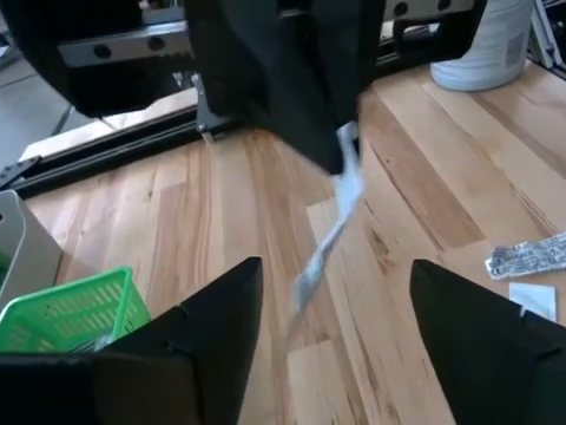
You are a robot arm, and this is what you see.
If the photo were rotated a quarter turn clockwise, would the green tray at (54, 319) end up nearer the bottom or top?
top
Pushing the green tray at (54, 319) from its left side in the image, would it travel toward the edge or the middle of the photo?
the middle
